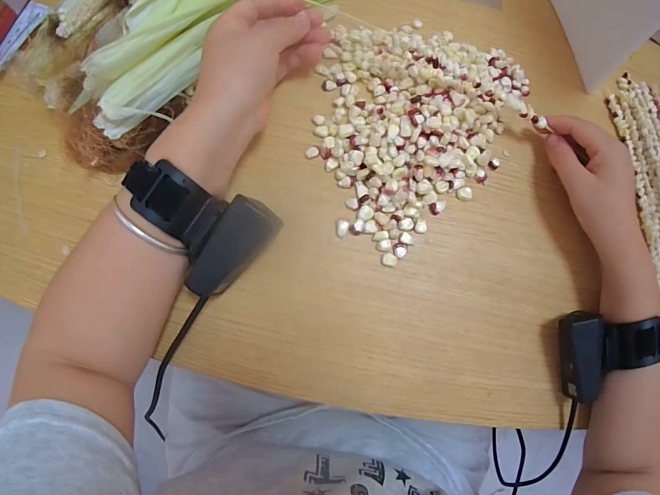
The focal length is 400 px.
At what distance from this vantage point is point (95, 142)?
0.864 feet

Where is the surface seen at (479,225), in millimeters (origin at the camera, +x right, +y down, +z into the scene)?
(114, -16, 291)

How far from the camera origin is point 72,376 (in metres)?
0.208

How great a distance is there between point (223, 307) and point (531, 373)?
0.802ft

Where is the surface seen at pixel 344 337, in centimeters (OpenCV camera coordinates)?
(1.1, 6.4, 27.8)

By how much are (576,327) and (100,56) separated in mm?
398

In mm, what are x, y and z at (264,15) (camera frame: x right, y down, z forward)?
(-48, -175, 261)

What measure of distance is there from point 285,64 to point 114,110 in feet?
0.446

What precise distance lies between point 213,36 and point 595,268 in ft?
1.161

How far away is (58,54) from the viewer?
0.285 m

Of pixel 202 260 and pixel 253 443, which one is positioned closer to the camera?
pixel 202 260

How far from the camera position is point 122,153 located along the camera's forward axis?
0.912 ft

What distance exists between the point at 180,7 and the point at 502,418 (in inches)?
16.48

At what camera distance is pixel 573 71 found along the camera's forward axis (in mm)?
319

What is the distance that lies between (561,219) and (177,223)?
0.295 m

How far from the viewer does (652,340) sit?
22.0cm

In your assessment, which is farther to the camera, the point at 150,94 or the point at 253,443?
the point at 253,443

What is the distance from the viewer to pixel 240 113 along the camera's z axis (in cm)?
23.4

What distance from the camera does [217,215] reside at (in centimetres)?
24.2

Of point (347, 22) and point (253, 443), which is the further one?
point (253, 443)

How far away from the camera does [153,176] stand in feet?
0.724
